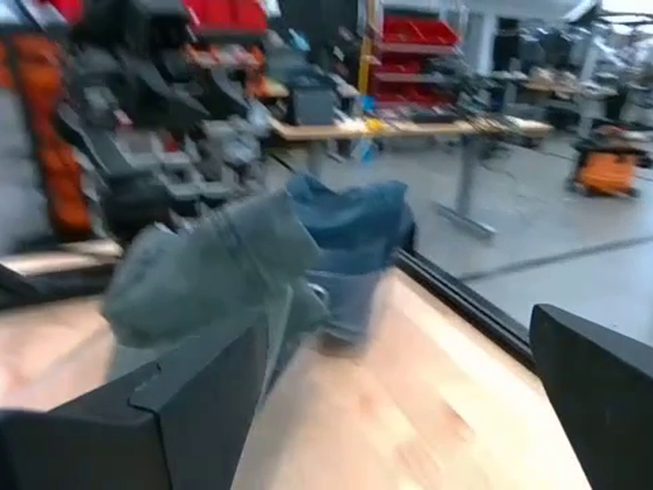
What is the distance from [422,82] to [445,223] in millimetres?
2538

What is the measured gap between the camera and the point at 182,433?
67 mm

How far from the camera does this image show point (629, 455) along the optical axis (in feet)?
0.23

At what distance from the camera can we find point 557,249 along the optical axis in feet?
9.17

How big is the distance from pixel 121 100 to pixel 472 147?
284.0 cm

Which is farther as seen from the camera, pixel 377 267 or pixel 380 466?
pixel 377 267

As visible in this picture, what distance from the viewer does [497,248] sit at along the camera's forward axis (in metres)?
2.81

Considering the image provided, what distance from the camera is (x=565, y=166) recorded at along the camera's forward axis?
15.545ft

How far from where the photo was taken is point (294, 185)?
588 mm

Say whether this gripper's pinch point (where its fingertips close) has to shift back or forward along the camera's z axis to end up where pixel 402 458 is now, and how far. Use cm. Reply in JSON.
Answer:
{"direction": "forward", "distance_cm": 26.0}

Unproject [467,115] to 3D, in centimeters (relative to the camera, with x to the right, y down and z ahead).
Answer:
(90.5, -83.3, 276.9)

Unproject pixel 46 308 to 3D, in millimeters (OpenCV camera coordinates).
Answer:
(-358, 81, 583)

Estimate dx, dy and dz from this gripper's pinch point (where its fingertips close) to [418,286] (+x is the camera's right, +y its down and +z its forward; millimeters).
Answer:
(119, 42, 537)

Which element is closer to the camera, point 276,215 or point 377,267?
point 276,215

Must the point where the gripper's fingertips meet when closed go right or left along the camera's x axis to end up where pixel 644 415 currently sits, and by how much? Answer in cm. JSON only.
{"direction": "right", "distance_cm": 3.3}

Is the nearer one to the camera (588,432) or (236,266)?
(588,432)

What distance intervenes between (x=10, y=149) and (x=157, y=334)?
2728 mm

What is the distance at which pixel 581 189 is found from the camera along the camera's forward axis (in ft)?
13.07

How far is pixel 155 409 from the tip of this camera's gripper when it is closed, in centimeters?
6.2

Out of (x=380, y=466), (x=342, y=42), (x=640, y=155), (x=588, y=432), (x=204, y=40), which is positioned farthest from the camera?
(x=342, y=42)

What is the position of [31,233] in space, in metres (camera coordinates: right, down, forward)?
(-1.699, -0.067, 2.638)

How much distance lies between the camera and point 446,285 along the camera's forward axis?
2.024 feet

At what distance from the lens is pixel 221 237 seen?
0.957 ft

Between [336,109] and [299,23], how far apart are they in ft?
8.88

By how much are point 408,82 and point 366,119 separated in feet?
9.02

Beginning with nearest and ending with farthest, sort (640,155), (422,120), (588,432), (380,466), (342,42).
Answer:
1. (588,432)
2. (380,466)
3. (422,120)
4. (640,155)
5. (342,42)

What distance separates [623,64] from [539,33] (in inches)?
41.75
